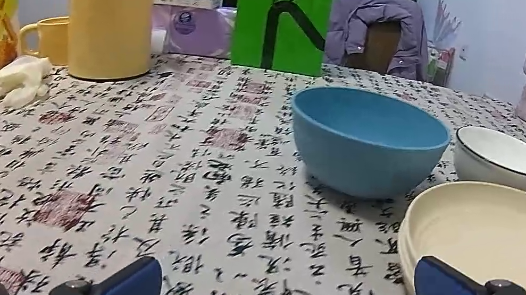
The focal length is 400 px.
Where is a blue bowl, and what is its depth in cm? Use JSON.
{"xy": [369, 145], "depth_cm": 29.3}
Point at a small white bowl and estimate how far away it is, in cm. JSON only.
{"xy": [493, 166], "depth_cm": 33.6}
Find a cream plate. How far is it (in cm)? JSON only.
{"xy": [490, 231], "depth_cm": 30.9}
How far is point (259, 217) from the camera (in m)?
0.32
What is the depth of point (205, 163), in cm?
37.7
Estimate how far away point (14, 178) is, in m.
0.30
